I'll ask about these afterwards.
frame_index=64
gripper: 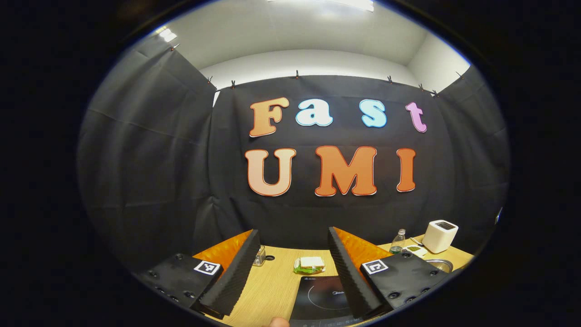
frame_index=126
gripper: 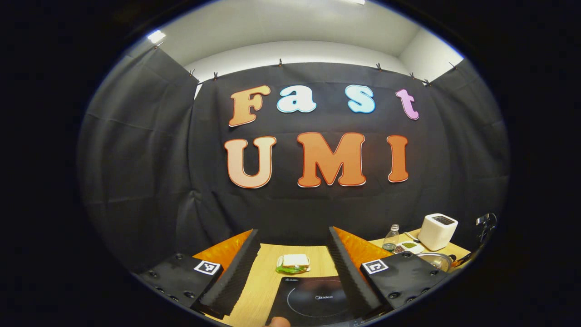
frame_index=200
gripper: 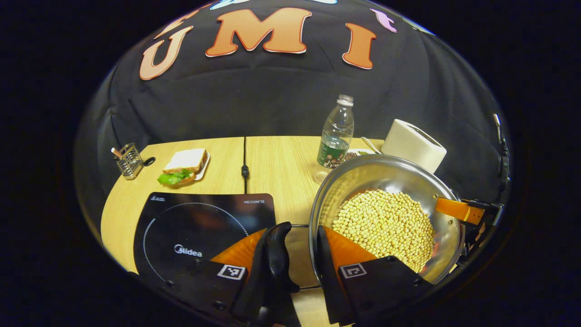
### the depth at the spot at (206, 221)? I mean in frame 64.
~30.0 inches

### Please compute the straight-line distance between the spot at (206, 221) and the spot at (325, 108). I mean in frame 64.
~44.6 inches

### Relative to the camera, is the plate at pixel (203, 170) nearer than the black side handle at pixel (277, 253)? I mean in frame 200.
no

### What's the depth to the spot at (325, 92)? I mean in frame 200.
~18.8 inches

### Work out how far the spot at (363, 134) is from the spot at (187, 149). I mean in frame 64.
~41.6 inches

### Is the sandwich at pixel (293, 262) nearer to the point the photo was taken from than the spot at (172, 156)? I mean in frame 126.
yes

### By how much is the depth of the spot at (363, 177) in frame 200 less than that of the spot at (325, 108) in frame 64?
26.3 inches

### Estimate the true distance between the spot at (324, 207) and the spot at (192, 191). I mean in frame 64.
~30.5 inches

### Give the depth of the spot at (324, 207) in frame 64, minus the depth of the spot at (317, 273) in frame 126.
14.6 inches

